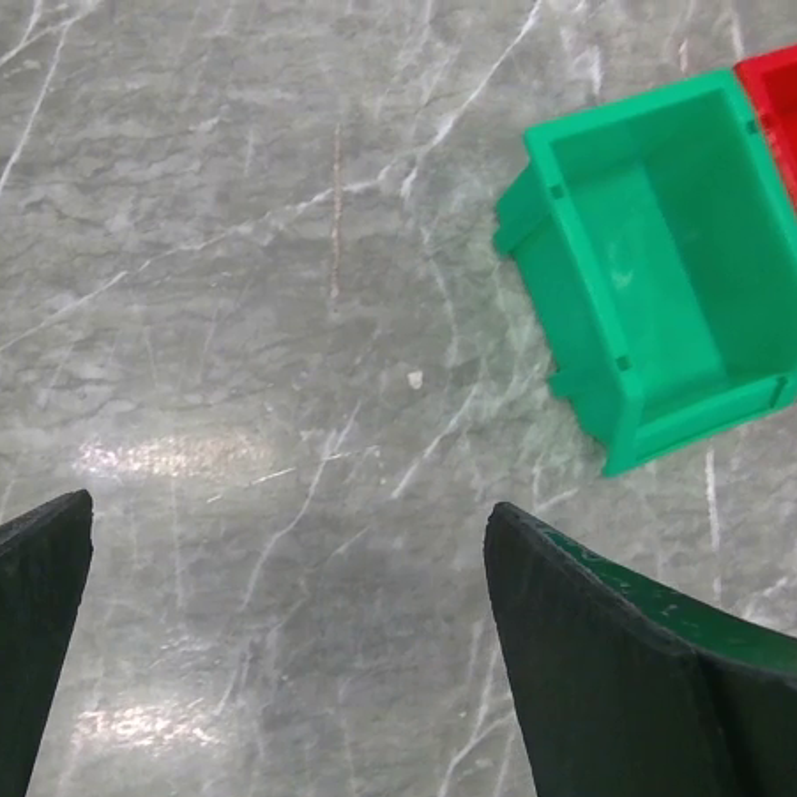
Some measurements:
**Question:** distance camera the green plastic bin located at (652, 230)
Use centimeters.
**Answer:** Estimated at 42.0 cm.

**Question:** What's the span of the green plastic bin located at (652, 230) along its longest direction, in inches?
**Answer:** About 7.3 in.

